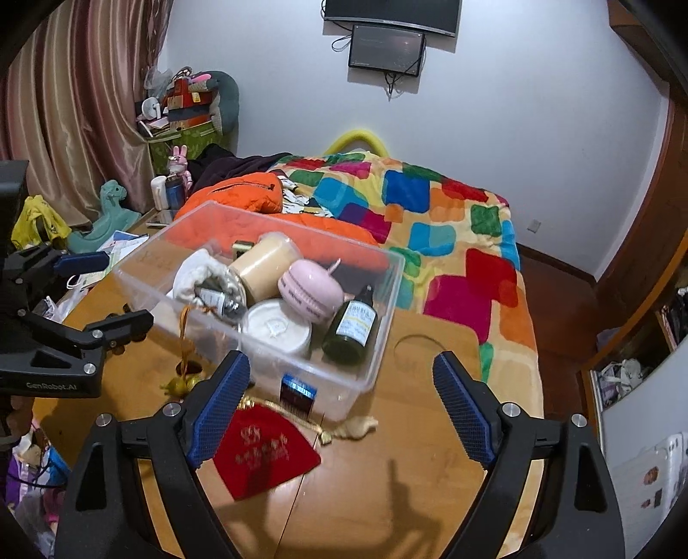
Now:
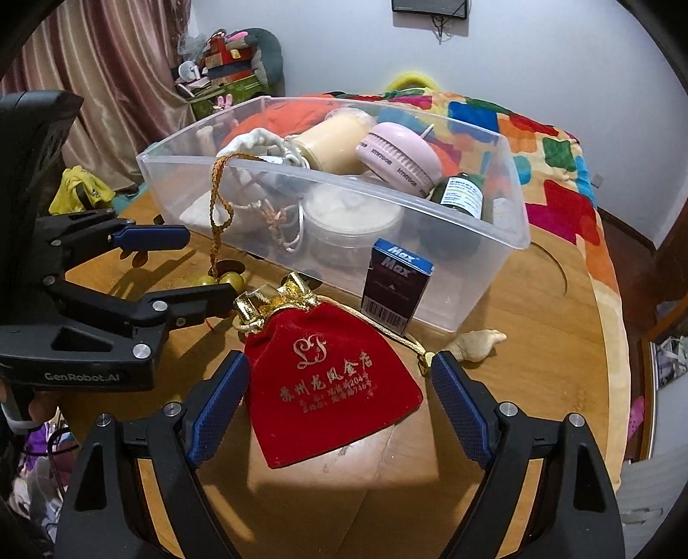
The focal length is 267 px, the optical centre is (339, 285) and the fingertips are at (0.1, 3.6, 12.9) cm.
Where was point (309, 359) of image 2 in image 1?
[250, 440]
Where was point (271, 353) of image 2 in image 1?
[228, 436]
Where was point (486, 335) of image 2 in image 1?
[363, 422]
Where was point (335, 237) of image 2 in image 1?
[263, 354]
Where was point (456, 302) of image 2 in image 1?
[345, 399]
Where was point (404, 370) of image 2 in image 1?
[307, 444]
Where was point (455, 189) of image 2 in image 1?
[350, 317]
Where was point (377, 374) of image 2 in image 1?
[291, 447]
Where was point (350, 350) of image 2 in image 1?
[273, 434]
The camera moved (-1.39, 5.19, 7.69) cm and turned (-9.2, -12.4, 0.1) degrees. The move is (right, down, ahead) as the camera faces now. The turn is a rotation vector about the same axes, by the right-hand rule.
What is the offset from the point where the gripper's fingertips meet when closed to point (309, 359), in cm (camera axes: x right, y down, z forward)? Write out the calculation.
Match in image 1: (250, 440)
Lens distortion: too large to triangulate
Estimated depth ≈ 10.9 cm
Right of the camera = (x − centre x) × depth ÷ focal length = (309 − 339) × 10.9 ÷ 267 = -1.2 cm
Down from the camera = (y − centre y) × depth ÷ focal length = (359 − 285) × 10.9 ÷ 267 = 3.0 cm
Offset = (right, down, depth) − fingertips = (-1.2, 3.0, 10.9) − (0.1, 3.6, 12.9) = (-1.3, -0.6, -2.0) cm
Between the fingers? maybe
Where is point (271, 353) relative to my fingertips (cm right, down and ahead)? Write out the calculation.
Match in image 1: (228, 436)
Lens distortion: too large to triangulate
Estimated depth ≈ 11.1 cm
Right of the camera ≈ -3.0 cm
Down from the camera ≈ 3.0 cm
Offset = (right, down, depth) − fingertips = (-3.0, 3.0, 11.1) − (0.1, 3.6, 12.9) = (-3.1, -0.6, -1.8) cm
Between the fingers? maybe
